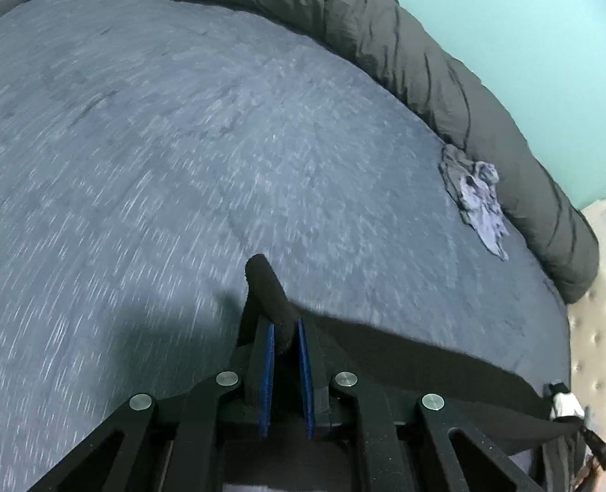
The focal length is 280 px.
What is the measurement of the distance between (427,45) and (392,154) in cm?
36.5

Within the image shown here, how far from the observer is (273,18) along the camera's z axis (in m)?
0.453

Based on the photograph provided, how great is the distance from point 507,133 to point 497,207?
0.240 metres

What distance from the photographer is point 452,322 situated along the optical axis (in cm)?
38.9

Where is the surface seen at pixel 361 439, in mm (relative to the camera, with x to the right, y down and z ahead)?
(15, 46, 56)

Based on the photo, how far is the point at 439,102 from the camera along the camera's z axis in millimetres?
547

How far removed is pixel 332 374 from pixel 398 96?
63.5 centimetres

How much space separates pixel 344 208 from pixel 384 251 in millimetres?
75

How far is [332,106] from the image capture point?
1.394 ft

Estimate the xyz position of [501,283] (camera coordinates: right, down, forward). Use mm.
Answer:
(465, 85, 545)

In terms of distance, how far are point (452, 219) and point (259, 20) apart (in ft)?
1.813

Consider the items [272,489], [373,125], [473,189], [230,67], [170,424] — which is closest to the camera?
[170,424]

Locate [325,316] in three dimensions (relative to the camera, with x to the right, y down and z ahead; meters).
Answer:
(0.022, 0.069, 0.272)

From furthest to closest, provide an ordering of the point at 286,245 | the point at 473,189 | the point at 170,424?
the point at 473,189 → the point at 286,245 → the point at 170,424

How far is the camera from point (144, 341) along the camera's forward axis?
18.2cm

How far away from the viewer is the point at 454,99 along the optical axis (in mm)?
551

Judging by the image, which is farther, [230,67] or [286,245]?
[230,67]

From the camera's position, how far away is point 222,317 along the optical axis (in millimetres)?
222

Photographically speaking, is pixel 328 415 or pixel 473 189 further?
pixel 473 189

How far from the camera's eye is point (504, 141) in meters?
0.610

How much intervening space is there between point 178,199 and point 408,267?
29.7cm

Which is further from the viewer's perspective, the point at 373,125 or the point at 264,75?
the point at 373,125

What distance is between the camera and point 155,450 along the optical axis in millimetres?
55
